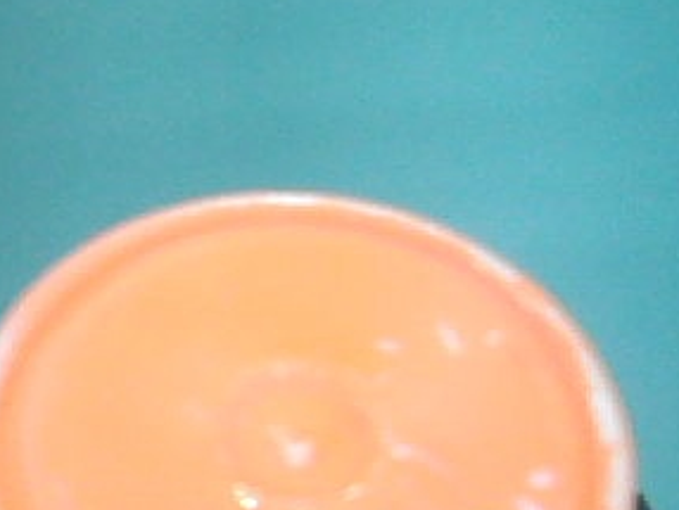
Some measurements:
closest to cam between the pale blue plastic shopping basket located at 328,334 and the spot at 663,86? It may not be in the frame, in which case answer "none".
none
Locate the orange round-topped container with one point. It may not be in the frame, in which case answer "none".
297,459
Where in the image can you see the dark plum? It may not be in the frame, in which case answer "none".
none
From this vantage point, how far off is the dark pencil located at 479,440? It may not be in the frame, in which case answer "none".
none
